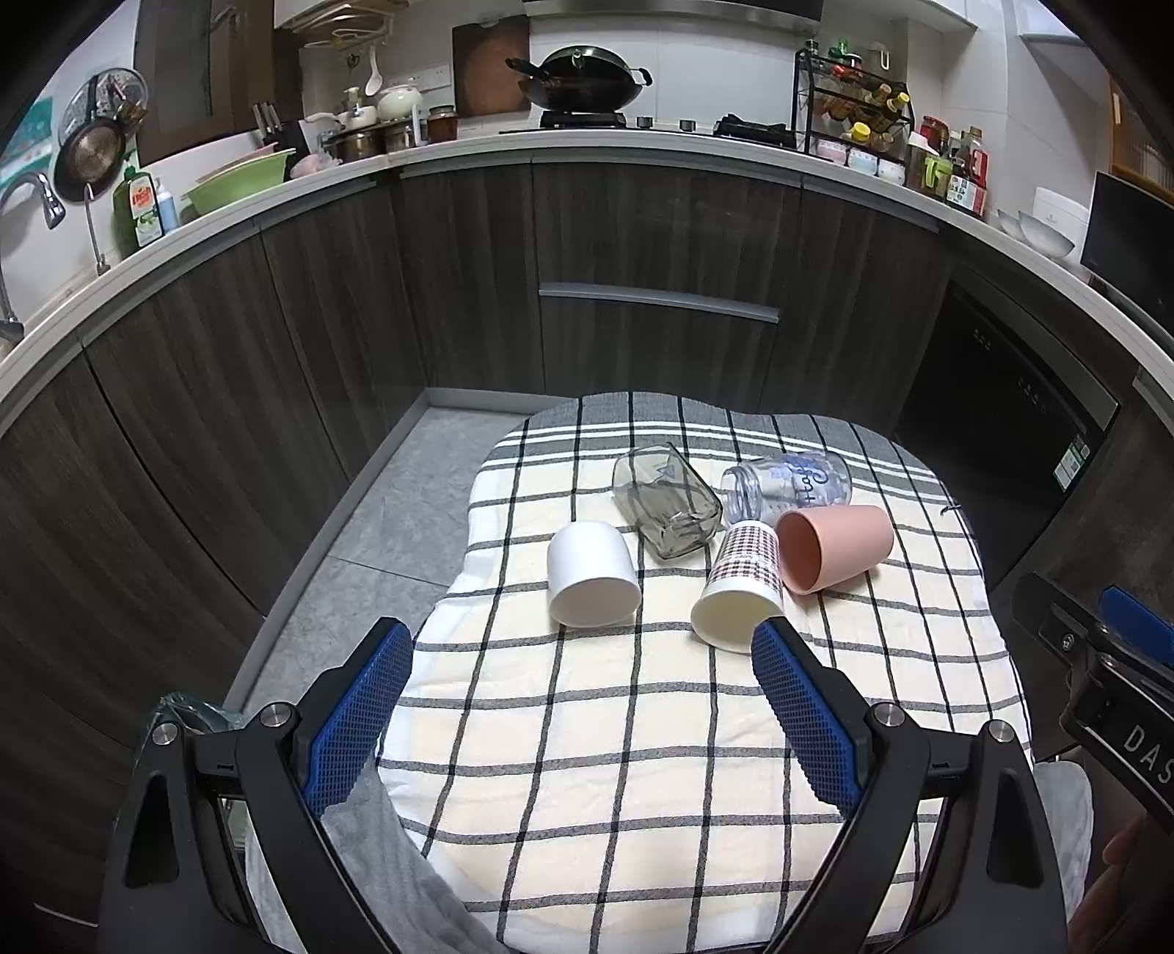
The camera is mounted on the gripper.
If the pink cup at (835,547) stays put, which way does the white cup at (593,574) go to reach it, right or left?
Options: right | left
right
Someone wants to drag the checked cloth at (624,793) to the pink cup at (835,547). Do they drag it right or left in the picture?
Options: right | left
right
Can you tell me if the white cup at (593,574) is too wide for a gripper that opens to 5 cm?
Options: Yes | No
Yes
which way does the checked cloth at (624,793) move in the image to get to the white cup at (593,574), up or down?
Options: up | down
up
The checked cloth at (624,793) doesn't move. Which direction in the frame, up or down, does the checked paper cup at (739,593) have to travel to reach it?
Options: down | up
down
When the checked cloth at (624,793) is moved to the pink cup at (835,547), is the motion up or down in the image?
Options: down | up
up
